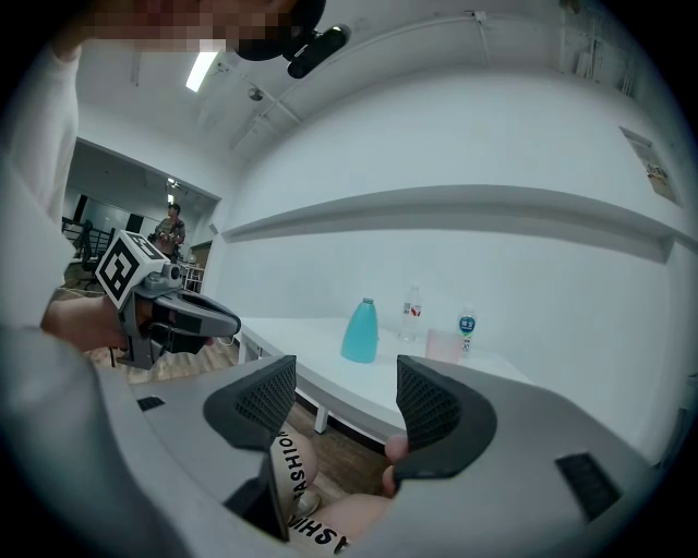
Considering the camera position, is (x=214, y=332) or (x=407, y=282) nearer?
(x=214, y=332)

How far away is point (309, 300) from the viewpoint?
1.182 metres

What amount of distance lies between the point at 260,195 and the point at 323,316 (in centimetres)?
165.3

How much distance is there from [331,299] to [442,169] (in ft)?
3.264

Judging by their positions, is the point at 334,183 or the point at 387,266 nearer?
the point at 387,266

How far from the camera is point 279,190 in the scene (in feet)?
4.814

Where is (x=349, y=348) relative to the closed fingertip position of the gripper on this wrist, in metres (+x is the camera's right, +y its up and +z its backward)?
(0.011, -0.105, -0.238)

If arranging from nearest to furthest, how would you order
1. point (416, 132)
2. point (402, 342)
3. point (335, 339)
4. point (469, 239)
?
point (335, 339) → point (402, 342) → point (469, 239) → point (416, 132)

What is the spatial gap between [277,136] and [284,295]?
2515 millimetres

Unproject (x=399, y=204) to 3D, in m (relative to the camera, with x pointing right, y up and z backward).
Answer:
(0.311, 0.434, -0.915)

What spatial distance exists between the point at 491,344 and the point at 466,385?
832 mm

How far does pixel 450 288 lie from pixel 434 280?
0.088 meters

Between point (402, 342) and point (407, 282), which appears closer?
point (402, 342)

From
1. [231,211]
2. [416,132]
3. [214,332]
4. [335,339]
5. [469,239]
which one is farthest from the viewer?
[231,211]

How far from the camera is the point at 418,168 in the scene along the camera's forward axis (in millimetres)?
750

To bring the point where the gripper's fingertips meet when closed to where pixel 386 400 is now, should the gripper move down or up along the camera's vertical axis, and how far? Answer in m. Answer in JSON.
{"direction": "down", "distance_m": 0.125}

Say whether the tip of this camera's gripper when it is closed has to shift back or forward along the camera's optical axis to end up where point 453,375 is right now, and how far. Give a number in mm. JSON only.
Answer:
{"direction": "back", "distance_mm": 50}

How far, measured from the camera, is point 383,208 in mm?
992

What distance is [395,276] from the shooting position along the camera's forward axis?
880 mm

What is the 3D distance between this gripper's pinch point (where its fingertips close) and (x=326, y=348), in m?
0.313

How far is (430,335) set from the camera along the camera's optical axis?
1.026 ft

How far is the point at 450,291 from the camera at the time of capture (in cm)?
71.4

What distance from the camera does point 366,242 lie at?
101.9 cm

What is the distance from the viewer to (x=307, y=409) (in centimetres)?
95.6

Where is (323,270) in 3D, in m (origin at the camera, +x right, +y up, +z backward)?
(-0.175, 0.041, -1.164)

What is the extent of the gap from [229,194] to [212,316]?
331.6cm

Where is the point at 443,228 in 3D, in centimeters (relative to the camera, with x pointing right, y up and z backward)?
(50.7, 25.7, -78.4)
